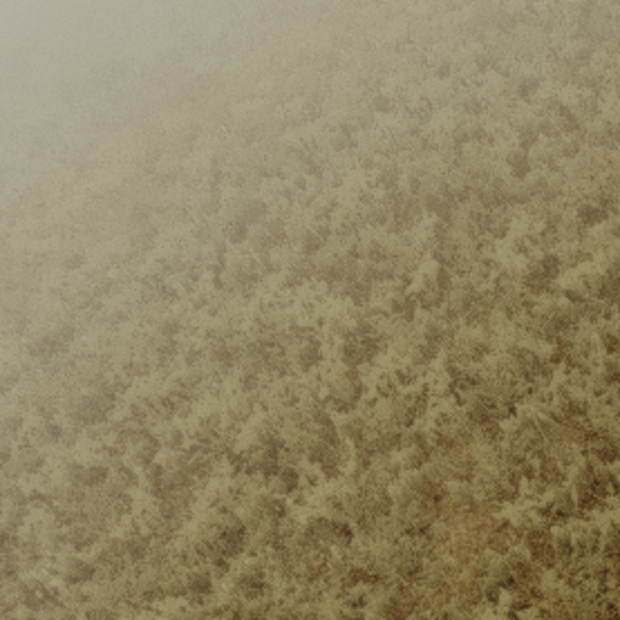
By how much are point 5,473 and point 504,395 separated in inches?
225

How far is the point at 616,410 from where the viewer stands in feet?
17.3

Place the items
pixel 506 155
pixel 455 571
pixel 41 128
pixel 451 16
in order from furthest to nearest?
1. pixel 41 128
2. pixel 451 16
3. pixel 506 155
4. pixel 455 571

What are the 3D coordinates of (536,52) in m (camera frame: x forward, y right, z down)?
(9.14, 3.11, -3.55)

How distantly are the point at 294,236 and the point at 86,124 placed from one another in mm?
7479

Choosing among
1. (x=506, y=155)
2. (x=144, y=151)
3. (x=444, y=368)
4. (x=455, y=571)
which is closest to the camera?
(x=455, y=571)

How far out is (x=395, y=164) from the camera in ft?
30.2

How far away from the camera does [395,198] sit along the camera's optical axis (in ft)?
29.4

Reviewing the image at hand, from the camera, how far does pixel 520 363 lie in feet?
20.5

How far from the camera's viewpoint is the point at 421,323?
732cm

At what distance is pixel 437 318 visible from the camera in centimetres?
727

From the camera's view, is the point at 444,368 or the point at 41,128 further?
the point at 41,128

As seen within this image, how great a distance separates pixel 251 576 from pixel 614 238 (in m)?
4.41

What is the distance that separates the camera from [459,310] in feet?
23.9

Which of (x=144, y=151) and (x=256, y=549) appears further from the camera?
(x=144, y=151)

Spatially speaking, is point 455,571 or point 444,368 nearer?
point 455,571

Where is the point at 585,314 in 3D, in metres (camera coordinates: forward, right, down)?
(5.98, 2.39, 0.05)

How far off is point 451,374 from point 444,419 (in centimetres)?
43

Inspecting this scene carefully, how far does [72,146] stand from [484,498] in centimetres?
1083

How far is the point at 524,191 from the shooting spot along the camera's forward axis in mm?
7783

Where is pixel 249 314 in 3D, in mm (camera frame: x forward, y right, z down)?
(8042, -573, -7)

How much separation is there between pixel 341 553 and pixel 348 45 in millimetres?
8861

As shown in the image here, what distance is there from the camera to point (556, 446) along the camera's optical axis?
5567 millimetres
